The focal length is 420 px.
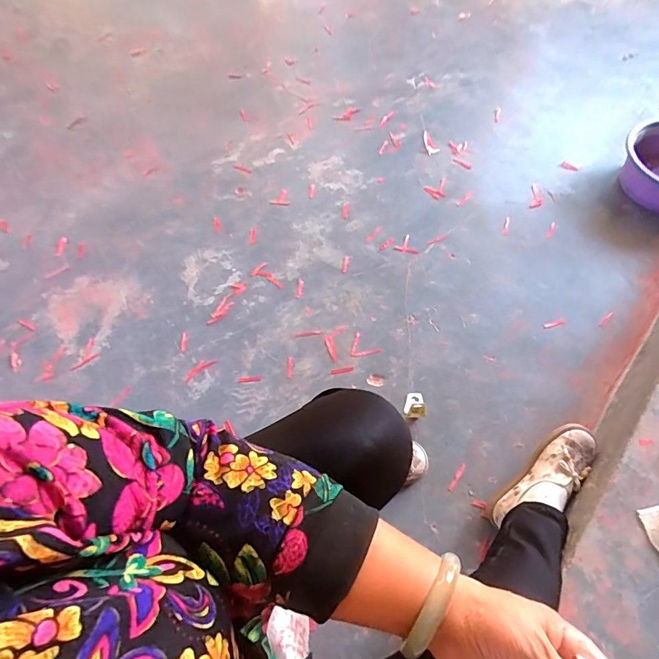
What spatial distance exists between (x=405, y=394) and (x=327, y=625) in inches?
17.57

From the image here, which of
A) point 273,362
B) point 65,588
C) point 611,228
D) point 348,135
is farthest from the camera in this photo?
point 348,135

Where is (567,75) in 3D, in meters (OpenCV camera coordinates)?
(0.840, -0.886, 1.473)

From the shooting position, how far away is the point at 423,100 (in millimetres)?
1317

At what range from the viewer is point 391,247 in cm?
106.2

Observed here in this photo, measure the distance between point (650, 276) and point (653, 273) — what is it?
1.6cm

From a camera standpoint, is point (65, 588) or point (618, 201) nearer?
point (65, 588)

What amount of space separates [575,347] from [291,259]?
69.6 cm

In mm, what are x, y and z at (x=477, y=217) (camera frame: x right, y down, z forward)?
(393, -292, 1100)

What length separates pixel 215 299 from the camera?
1035 millimetres

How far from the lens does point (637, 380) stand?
768 mm

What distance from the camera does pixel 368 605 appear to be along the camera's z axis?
26.7 centimetres

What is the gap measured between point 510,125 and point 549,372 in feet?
2.744

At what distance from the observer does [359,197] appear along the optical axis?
1.151m

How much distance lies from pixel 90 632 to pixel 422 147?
1276 mm

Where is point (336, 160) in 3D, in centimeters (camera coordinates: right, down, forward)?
(2.5, -47.0, 121.5)

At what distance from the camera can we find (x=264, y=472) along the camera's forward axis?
300mm

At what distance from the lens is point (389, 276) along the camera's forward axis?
102.0 cm

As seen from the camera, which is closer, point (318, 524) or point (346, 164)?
point (318, 524)

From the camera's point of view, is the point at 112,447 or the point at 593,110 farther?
the point at 593,110

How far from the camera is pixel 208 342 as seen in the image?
976 millimetres

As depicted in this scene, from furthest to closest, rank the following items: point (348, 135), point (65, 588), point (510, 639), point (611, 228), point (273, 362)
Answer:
point (348, 135) → point (611, 228) → point (273, 362) → point (510, 639) → point (65, 588)

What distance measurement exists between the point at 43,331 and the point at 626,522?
1244 mm
